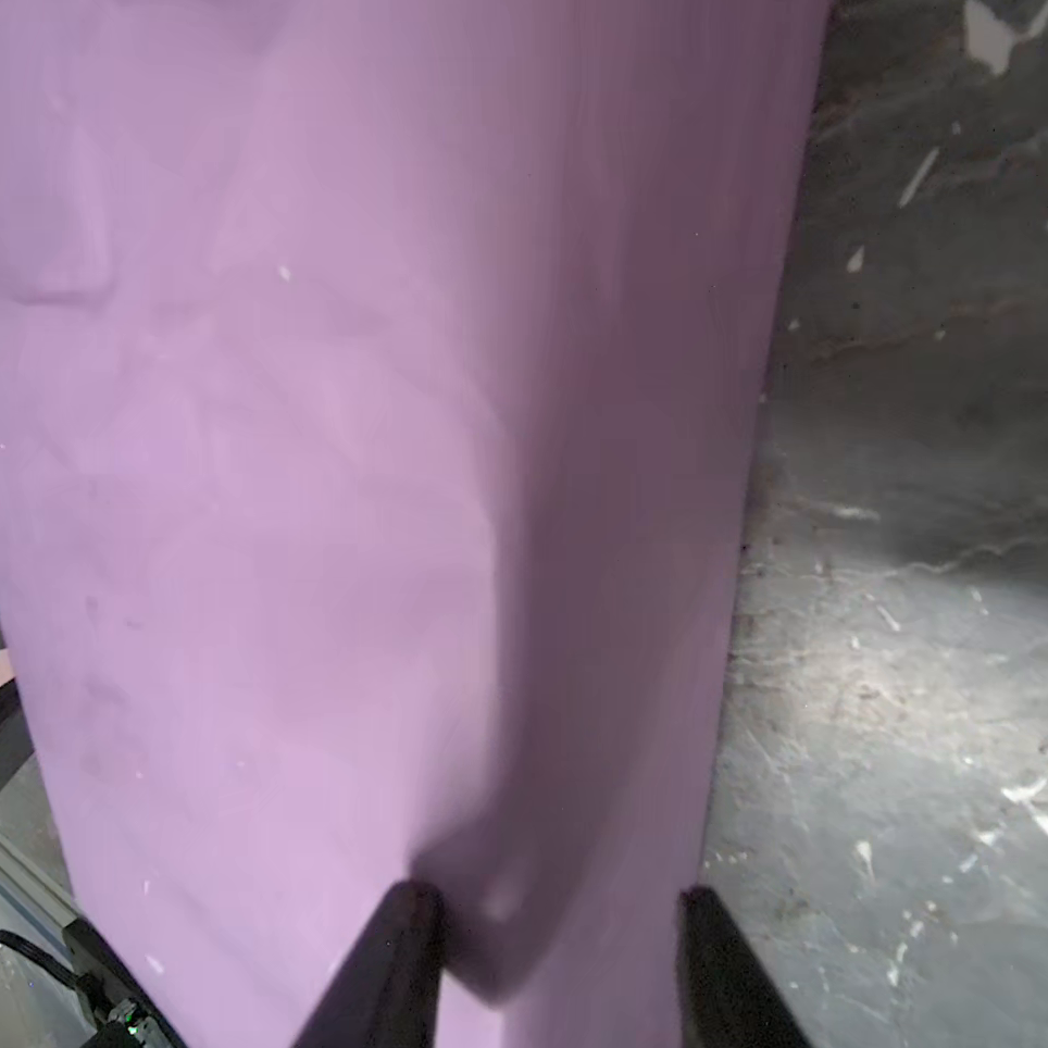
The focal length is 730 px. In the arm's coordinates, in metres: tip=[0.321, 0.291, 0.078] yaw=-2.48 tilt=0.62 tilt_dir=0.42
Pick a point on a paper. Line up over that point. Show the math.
Paper: at (351, 135)
Going straight down, the gripper lands at: (549, 918)
Error right in the picture ~ -0.010 m
Error up in the picture ~ 0.086 m
Picture right, in the arm's axes = (cos(yaw), sin(yaw)) = (cos(-2.48), sin(-2.48)) = (-0.789, -0.614)
Picture up, in the arm's axes = (-sin(yaw), cos(yaw)) = (0.614, -0.789)
Move = error right * picture right + error up * picture up = -0.010 * (-0.789, -0.614) + 0.086 * (0.614, -0.789) = (0.061, -0.062) m
New position = tip + move = (0.321, 0.291) + (0.061, -0.062) = (0.382, 0.229) m
Distance to move = sqrt(0.061**2 + (-0.062)**2) = 0.087 m
Lined up to begin with (within 0.02 m)? 0.087 >= 0.02, so no
